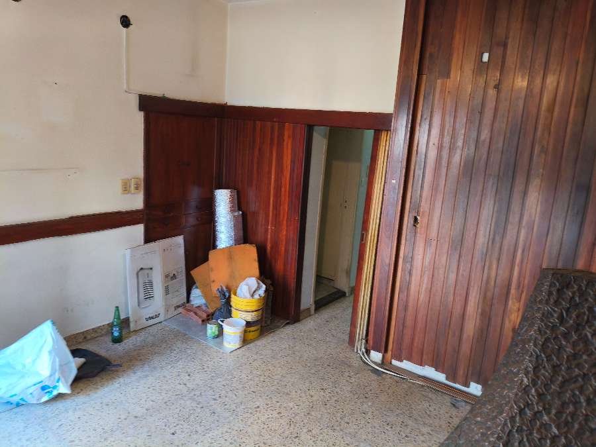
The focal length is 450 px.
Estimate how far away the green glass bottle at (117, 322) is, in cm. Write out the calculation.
Endpoints: (116, 306), (116, 343)
Real size ≈ 30.8 cm
Size in pixels = 343 - 306 = 37 px
Depth = focal length · real size / size in pixels = 450 · 30.8 / 37 = 374.6 cm
